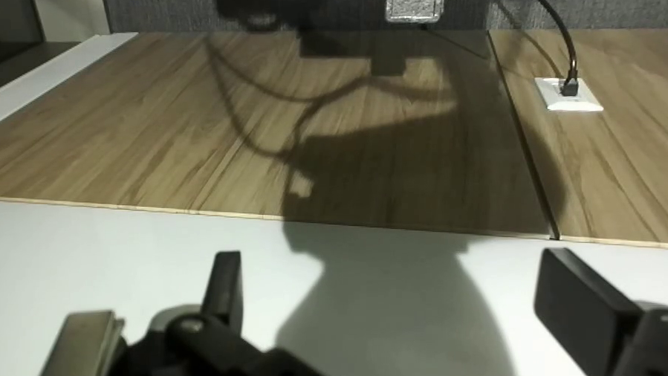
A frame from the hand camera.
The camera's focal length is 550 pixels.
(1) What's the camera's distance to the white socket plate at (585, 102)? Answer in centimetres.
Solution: Approximately 96.8 cm.
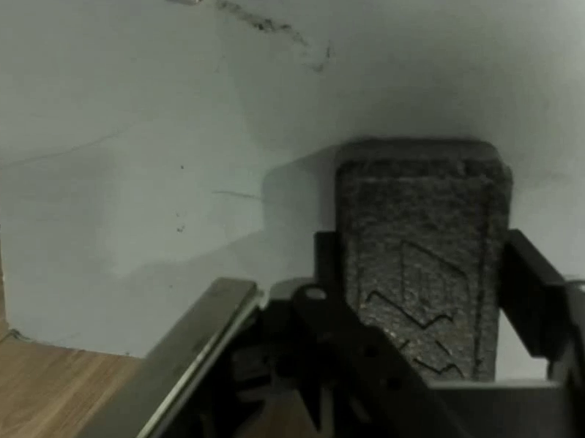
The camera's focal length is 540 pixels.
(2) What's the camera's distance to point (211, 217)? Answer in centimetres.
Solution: Approximately 18.8 cm.
